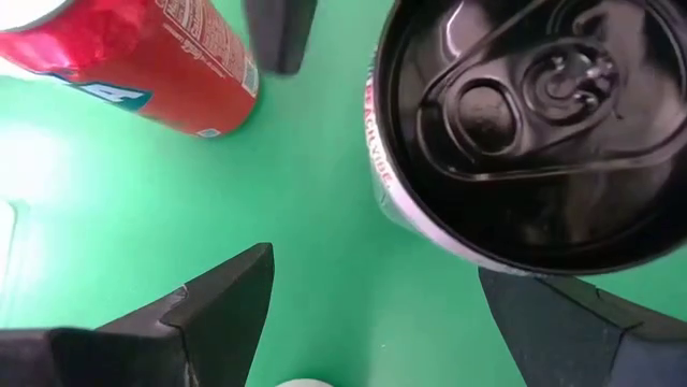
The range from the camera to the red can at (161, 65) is 13 centimetres.
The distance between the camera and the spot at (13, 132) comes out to 21 centimetres.
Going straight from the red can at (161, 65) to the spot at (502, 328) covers 14 centimetres.
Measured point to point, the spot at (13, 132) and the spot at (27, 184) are 3 centimetres apart.
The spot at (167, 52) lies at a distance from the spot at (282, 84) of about 8 centimetres.
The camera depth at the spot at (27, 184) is 21 centimetres.
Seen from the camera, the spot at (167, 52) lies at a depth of 13 centimetres.
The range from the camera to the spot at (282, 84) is 21 centimetres.
